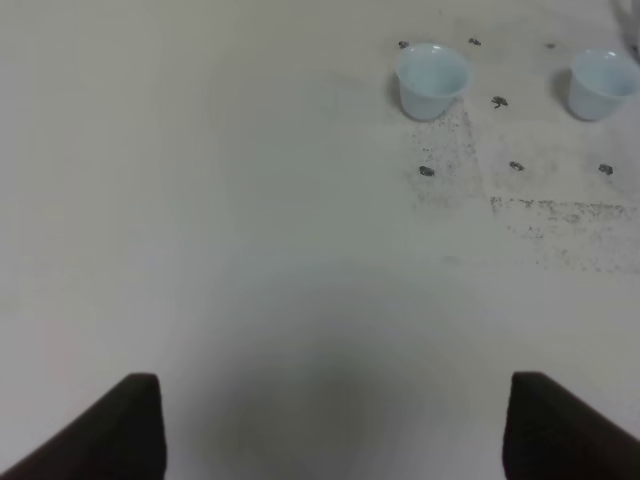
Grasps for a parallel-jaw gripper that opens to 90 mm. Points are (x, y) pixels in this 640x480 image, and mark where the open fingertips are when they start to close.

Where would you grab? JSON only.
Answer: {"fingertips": [[377, 81], [477, 105]]}

